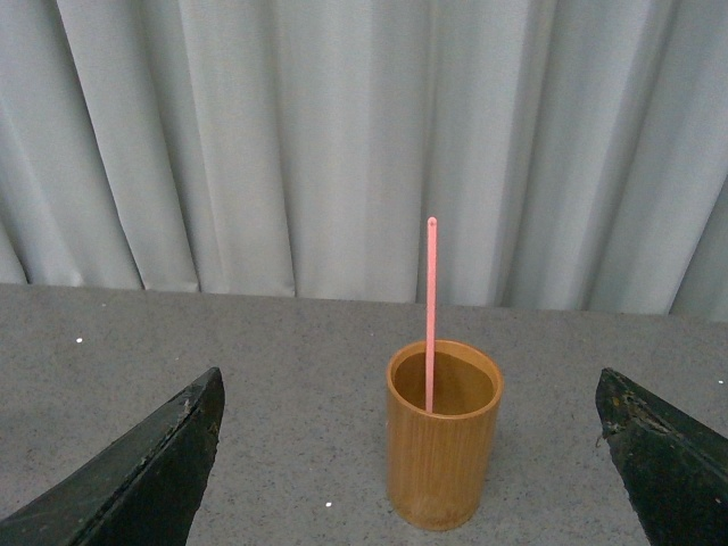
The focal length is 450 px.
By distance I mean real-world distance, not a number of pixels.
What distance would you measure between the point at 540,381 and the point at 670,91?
367mm

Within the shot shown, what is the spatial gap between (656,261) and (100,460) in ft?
2.270

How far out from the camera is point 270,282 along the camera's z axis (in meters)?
0.641

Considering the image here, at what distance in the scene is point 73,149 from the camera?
555mm

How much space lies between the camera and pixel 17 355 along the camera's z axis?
1.779 ft

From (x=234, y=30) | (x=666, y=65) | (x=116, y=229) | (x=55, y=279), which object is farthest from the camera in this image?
(x=55, y=279)

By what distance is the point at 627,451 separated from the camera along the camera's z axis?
0.291 ft

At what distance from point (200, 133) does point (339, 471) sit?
39.9 cm

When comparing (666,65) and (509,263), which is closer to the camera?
(666,65)

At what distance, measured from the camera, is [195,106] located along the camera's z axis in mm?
508

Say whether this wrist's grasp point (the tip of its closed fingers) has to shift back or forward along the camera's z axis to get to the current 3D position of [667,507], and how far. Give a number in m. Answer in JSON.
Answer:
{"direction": "back", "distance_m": 0.021}

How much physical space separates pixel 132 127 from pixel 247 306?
0.262 m

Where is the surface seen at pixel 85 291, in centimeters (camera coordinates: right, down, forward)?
(-40.8, 2.0, 65.8)

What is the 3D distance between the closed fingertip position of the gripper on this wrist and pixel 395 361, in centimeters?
24.4

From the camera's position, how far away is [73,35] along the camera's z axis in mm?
478

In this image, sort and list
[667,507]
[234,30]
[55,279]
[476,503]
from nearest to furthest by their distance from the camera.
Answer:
[667,507] < [476,503] < [234,30] < [55,279]

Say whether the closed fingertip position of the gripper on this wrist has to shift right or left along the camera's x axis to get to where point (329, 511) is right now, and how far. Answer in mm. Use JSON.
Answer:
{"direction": "left", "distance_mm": 37}

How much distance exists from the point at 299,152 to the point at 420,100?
0.532 feet

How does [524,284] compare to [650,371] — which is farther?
[524,284]

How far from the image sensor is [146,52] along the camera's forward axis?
0.515 metres

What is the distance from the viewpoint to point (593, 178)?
1.796 ft

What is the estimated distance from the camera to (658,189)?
572 mm

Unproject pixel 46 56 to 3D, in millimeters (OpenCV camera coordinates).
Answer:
(-357, -249, 503)

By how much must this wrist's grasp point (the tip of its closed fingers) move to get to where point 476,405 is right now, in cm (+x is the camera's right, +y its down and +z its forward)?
(7.9, 7.7, 25.3)

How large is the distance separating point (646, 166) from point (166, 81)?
60.2 cm

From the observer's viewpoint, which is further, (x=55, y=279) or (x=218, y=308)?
(x=55, y=279)

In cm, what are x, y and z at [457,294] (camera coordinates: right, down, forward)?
(13.4, 2.2, 65.0)
